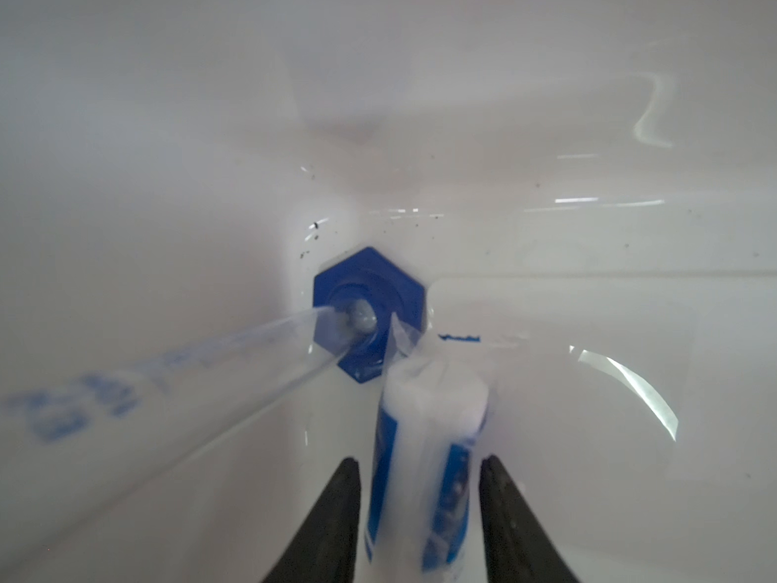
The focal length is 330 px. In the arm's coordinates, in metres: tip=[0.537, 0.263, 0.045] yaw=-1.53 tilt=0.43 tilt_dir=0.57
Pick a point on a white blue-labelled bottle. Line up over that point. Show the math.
White blue-labelled bottle: at (427, 400)
Where the gripper would land: (412, 476)
Offset right in the image: about 0.006 m
Offset up in the image: about 0.024 m
Image right, in the arm's axes = (cos(yaw), sin(yaw)) = (cos(-1.53), sin(-1.53)) = (0.041, -0.999)
Image up, in the arm's axes = (-sin(yaw), cos(yaw)) = (0.999, 0.041)
Move = offset right * image right + offset up * image up = 0.006 * (0.041, -0.999) + 0.024 * (0.999, 0.041) = (0.024, -0.005) m
Goal = tip + move = (0.537, 0.263) + (0.024, -0.005) = (0.561, 0.258) m
Distance to move = sqrt(0.024^2 + (-0.005)^2) = 0.025 m
Already lined up (within 0.02 m)? 0.025 >= 0.02, so no
